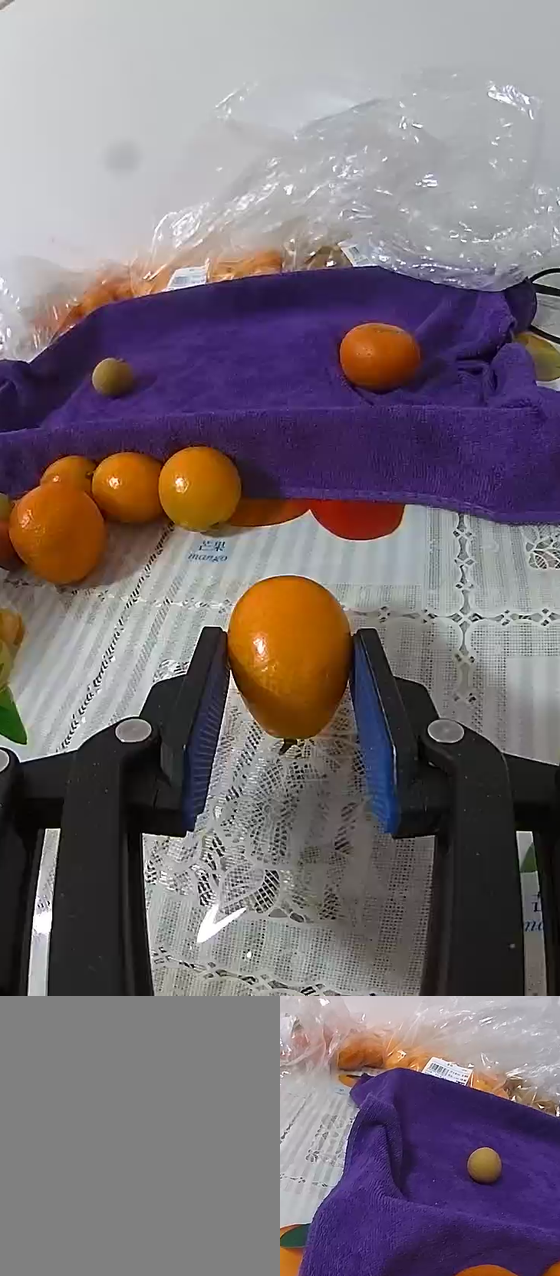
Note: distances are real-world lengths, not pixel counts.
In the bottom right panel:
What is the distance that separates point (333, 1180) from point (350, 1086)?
159mm

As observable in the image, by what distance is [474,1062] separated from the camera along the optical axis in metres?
0.414

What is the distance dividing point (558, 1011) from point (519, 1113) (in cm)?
21.7

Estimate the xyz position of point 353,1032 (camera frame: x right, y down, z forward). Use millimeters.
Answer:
(-85, -129, 377)

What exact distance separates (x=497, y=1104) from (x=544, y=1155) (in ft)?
0.253

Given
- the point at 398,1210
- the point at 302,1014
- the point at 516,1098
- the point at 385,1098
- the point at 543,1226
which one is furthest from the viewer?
the point at 516,1098

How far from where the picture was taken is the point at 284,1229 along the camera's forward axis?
0.161 meters

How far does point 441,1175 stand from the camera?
0.240 m

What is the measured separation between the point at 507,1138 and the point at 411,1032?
0.195 metres

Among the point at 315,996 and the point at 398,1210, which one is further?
the point at 315,996

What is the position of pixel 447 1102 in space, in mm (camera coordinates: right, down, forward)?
(28, -34, 331)

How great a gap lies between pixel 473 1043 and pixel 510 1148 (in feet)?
0.599

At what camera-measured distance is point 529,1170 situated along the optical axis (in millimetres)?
292

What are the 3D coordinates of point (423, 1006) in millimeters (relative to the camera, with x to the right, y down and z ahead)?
(-3, -185, 430)

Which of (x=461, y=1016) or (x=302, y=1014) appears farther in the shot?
(x=461, y=1016)

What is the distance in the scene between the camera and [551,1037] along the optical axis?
433 millimetres

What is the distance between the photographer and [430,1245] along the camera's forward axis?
146 millimetres

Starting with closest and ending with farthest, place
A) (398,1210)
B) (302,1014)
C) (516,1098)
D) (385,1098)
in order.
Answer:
1. (398,1210)
2. (385,1098)
3. (302,1014)
4. (516,1098)

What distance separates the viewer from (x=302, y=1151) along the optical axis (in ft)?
0.741

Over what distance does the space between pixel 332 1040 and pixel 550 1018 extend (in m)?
0.310

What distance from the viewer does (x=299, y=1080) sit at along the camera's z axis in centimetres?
30.9

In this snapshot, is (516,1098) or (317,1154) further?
(516,1098)

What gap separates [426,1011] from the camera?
0.428 m
